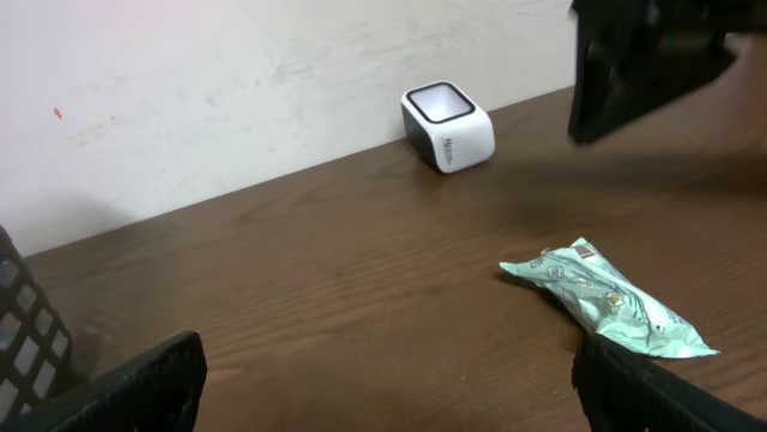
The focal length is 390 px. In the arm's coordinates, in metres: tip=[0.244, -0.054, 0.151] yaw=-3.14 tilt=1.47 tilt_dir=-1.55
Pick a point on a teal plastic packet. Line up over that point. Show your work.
Teal plastic packet: pixel (611, 303)
Spot straight below the gripper: below the image
Offset right in the image: about 0.136 m
Offset up in the image: about 0.136 m
Image right, in the arm's axes = (cos(yaw), sin(yaw)) = (cos(-3.14), sin(-3.14)) = (-1.000, -0.002)
Image up, in the arm's axes = (-sin(yaw), cos(yaw)) = (0.002, -1.000)
Move = offset right * image right + offset up * image up = 0.136 * (-1.000, -0.002) + 0.136 * (0.002, -1.000) = (-0.136, -0.136) m
Goal = tip + move = (0.244, -0.054) + (-0.136, -0.136) = (0.108, -0.190) m
Distance to move = sqrt((-0.136)^2 + (-0.136)^2) = 0.192 m
Already lined up (within 0.02 m)? 0.192 >= 0.02, so no
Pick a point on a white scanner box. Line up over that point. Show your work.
White scanner box: pixel (448, 125)
Spot straight below the gripper: below the image
Offset right in the image: about 0.061 m
Offset up in the image: about 0.403 m
Image right, in the arm's axes = (cos(yaw), sin(yaw)) = (cos(-3.14), sin(-3.14)) = (-1.000, -0.002)
Image up, in the arm's axes = (-sin(yaw), cos(yaw)) = (0.002, -1.000)
Move = offset right * image right + offset up * image up = 0.061 * (-1.000, -0.002) + 0.403 * (0.002, -1.000) = (-0.060, -0.403) m
Goal = tip + move = (0.244, -0.054) + (-0.060, -0.403) = (0.184, -0.457) m
Distance to move = sqrt((-0.060)^2 + (-0.403)^2) = 0.407 m
Already lined up (within 0.02 m)? 0.407 >= 0.02, so no
